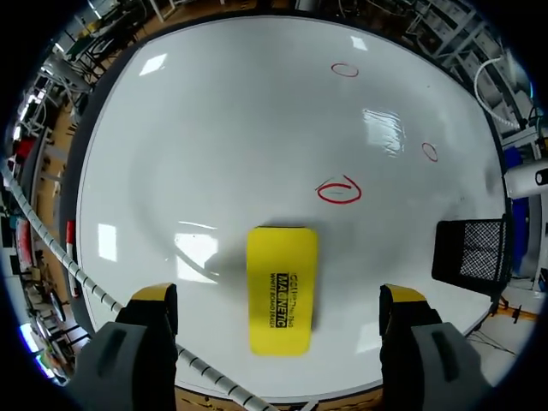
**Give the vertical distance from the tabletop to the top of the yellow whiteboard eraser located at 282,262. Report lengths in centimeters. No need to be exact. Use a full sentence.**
The top of the yellow whiteboard eraser located at 282,262 is 3 centimetres above the tabletop.

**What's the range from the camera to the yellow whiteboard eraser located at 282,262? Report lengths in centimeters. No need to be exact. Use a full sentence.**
The yellow whiteboard eraser located at 282,262 is at a depth of 11 centimetres.

